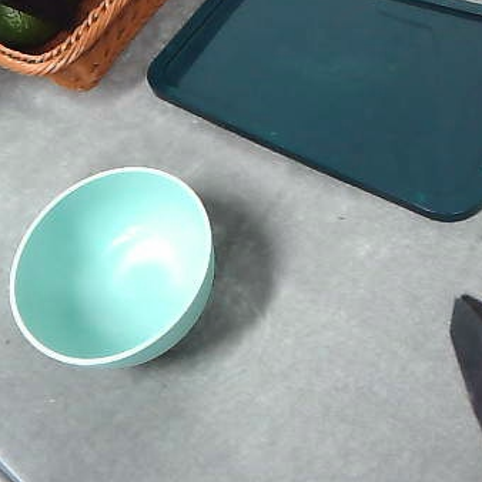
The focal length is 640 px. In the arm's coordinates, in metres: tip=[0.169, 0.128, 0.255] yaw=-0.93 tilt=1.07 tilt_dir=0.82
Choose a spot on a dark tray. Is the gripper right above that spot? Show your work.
Dark tray: at (408, 93)
Going straight down, the gripper lands: below the picture
Error right in the picture: about 0.062 m
Error up in the picture: about 0.252 m
Picture right, in the arm's axes = (cos(yaw), sin(yaw)) = (cos(-0.93), sin(-0.93)) = (0.598, -0.802)
Picture up, in the arm's axes = (-sin(yaw), cos(yaw)) = (0.802, 0.598)
Move = error right * picture right + error up * picture up = 0.062 * (0.598, -0.802) + 0.252 * (0.802, 0.598) = (0.239, 0.101) m
Goal = tip + move = (0.169, 0.128) + (0.239, 0.101) = (0.408, 0.229) m
Length of the move = sqrt(0.239^2 + 0.101^2) = 0.259 m
Lined up (within 0.02 m)? 0.259 >= 0.02, so no
